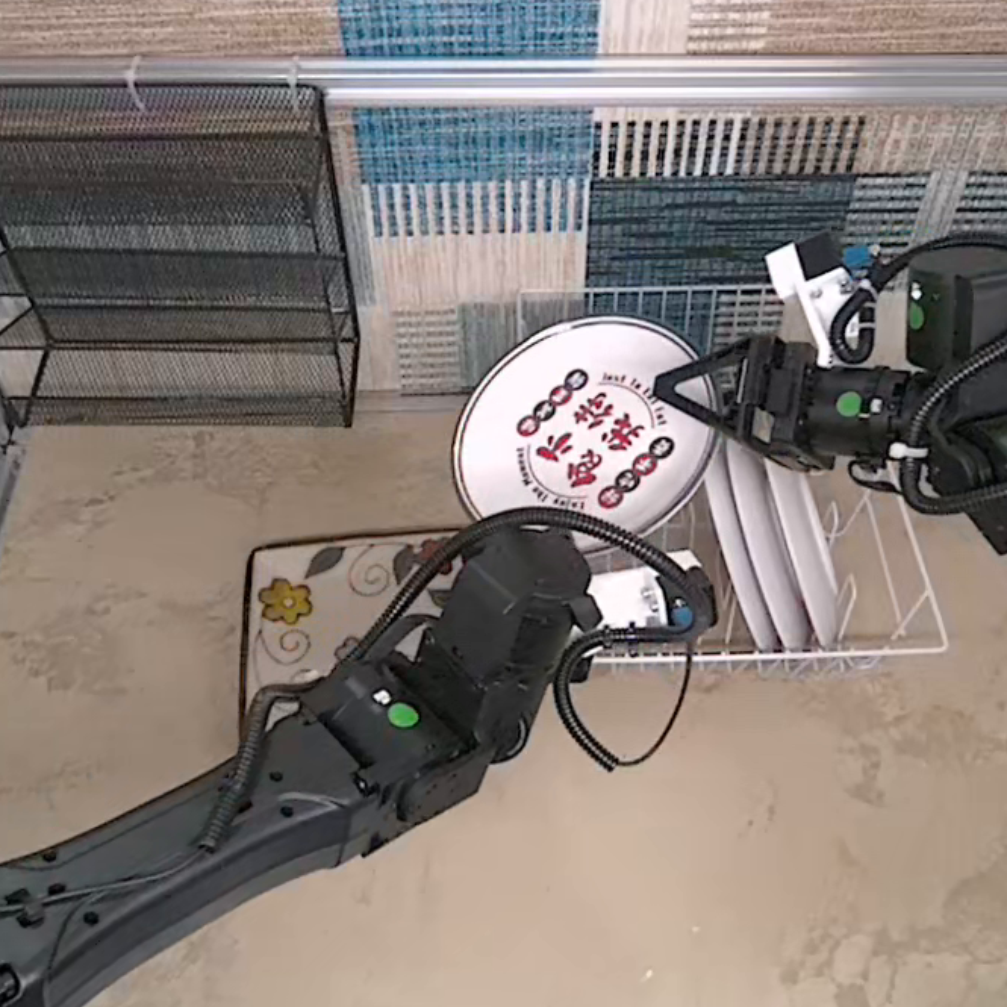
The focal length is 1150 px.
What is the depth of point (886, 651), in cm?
100.2
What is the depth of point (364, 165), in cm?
105.5
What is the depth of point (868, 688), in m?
1.005
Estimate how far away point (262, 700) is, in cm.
55.0
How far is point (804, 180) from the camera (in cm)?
108.0
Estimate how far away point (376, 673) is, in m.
0.591
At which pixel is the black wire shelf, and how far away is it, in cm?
(141, 255), 112.1 cm
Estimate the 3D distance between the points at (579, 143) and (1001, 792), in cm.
66.7
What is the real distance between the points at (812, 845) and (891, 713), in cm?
14.3
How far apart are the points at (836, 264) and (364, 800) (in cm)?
44.7
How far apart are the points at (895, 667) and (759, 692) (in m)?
0.124
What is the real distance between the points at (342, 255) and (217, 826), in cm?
68.9
